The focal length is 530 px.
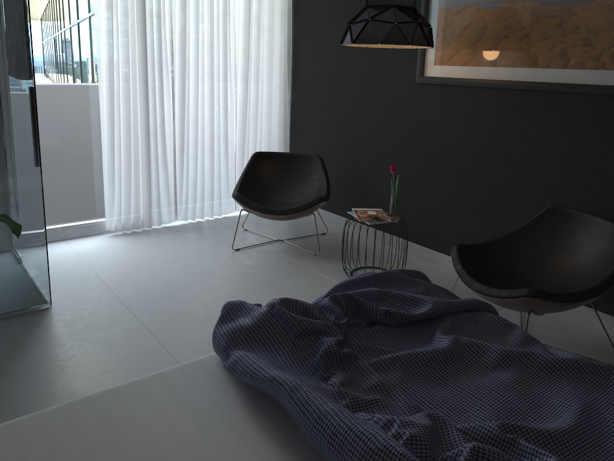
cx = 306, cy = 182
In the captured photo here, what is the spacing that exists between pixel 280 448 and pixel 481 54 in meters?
2.88

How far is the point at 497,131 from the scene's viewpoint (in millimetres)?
3473

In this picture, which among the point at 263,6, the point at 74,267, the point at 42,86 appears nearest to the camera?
the point at 74,267

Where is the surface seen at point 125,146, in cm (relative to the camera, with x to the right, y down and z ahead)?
(-149, -30, 435)

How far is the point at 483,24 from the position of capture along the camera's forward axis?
346cm

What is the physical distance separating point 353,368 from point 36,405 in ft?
4.82

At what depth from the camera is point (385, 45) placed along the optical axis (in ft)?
12.0

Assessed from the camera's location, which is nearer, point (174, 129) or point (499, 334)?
point (499, 334)

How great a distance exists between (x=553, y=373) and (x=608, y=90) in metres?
1.88

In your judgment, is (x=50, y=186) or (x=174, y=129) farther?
(x=174, y=129)

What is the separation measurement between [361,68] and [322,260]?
163cm

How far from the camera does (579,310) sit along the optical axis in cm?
316

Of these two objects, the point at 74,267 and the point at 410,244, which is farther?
the point at 410,244

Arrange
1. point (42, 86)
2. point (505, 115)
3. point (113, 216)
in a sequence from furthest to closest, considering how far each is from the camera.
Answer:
point (113, 216) > point (42, 86) > point (505, 115)

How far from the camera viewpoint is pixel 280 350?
167 centimetres

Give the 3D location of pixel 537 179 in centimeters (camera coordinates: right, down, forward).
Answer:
(143, -2, 329)

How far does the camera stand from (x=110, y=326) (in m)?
2.91

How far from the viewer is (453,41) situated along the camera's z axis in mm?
3666

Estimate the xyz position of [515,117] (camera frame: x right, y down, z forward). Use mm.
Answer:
(1323, -418, 3364)

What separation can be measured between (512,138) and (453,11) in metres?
0.97

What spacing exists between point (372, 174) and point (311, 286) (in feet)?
4.25

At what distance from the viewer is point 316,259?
4.02 metres

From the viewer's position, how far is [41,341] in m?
2.73
